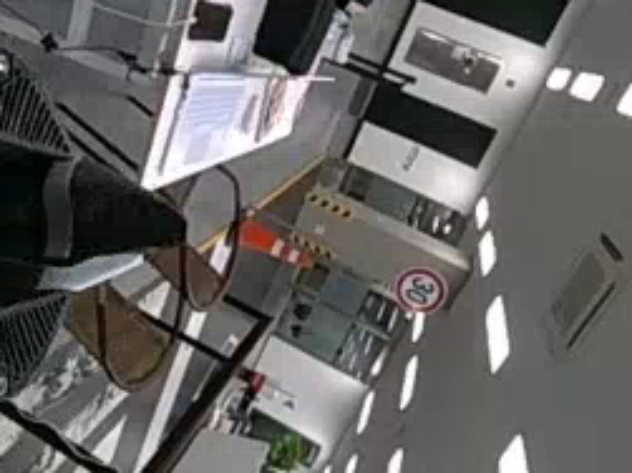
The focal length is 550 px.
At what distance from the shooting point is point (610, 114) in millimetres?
5571

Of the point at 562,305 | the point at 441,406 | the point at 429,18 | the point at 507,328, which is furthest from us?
the point at 429,18

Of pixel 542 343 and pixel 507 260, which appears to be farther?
pixel 507 260

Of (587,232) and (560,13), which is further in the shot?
(560,13)

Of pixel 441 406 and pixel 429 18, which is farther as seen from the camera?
pixel 429 18

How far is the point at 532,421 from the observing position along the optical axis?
414.9 centimetres

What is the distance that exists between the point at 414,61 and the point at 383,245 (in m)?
3.049

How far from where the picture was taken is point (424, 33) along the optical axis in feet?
28.495

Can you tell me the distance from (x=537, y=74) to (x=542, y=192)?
2991mm

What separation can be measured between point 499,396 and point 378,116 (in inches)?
211.98

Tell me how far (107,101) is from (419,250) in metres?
6.535

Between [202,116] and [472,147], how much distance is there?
840.1 cm

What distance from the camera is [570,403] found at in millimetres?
3731

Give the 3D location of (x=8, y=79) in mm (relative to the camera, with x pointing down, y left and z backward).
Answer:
(-49, 96, -158)

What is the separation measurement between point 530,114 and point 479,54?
47.56 inches

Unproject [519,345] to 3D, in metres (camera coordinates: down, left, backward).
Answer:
(0.962, -1.763, -5.072)

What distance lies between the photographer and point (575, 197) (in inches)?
216.26

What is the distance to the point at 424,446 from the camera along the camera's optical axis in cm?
641.8

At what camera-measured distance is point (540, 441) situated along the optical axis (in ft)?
12.756

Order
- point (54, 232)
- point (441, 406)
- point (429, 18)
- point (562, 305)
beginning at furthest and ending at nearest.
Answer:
1. point (429, 18)
2. point (441, 406)
3. point (562, 305)
4. point (54, 232)

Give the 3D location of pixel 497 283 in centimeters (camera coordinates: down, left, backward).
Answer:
(53.6, -205.9, -663.3)

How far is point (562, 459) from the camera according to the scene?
349.9 centimetres

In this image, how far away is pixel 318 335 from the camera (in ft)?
32.586
